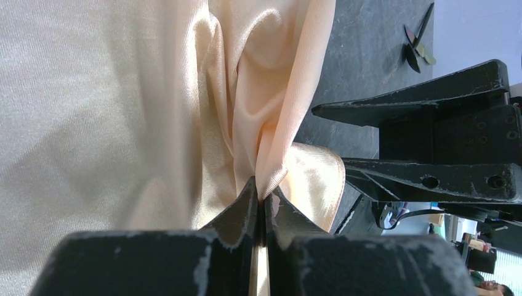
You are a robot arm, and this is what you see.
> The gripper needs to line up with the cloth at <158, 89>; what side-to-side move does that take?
0.052 metres to the left
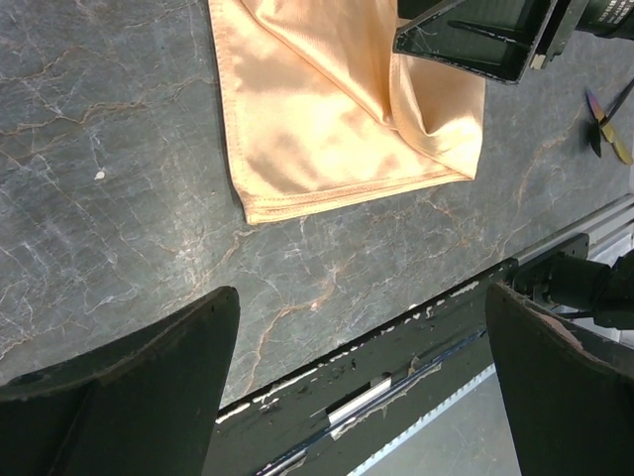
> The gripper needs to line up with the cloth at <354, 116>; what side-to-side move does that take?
0.005 metres to the left
